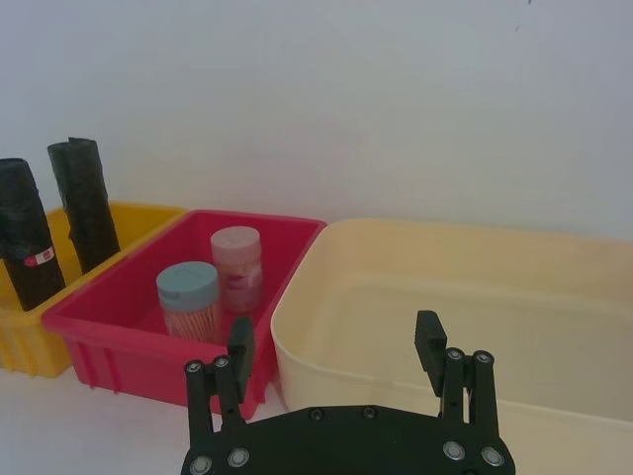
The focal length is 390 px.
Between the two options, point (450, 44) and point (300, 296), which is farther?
point (450, 44)

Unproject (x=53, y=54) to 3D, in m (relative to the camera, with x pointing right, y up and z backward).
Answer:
(-0.340, 0.238, -0.503)

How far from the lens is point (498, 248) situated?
0.399m

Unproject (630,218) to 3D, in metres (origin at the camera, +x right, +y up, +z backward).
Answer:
(0.336, 0.021, -0.410)

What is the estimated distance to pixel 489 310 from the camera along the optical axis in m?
0.393

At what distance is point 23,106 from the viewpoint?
558 mm

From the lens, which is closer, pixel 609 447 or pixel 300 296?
pixel 609 447

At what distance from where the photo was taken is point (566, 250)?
1.242 ft

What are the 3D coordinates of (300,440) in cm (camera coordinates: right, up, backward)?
(-0.4, -5.5, -10.5)

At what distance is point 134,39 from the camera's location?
462 mm

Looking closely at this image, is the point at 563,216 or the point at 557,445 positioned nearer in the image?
the point at 557,445

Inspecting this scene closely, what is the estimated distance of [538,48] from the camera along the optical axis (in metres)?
0.360

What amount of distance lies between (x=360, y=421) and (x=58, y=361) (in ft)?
1.046

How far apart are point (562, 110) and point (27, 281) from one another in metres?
0.534

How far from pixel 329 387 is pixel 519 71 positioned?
345mm

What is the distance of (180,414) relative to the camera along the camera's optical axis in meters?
0.298

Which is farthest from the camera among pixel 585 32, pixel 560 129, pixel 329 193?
pixel 329 193

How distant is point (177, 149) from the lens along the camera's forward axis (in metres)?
0.520

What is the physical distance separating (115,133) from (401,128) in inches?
15.16

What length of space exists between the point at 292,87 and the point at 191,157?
0.172 metres

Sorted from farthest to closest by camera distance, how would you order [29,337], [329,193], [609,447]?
[329,193]
[29,337]
[609,447]

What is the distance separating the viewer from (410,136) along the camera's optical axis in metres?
0.433

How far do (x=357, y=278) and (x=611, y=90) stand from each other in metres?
0.306
